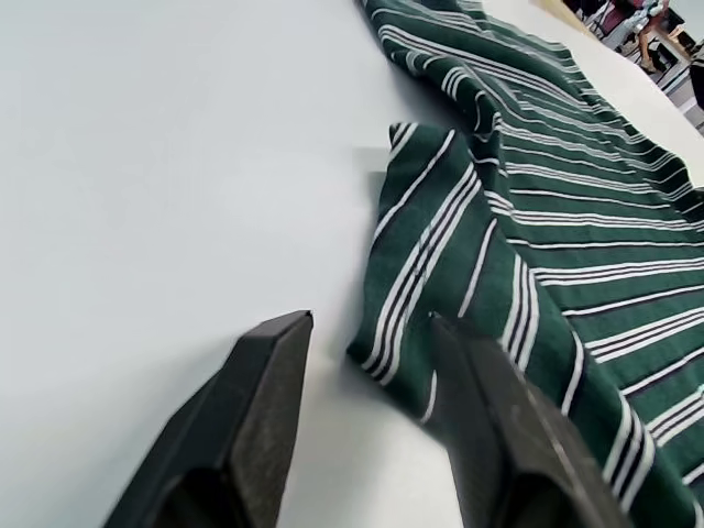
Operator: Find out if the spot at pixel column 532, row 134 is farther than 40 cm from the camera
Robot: No
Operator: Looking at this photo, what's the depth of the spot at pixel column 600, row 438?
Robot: 11.2 cm
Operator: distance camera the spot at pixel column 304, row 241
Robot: 12.1 cm
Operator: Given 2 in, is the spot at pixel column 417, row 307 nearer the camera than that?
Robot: No
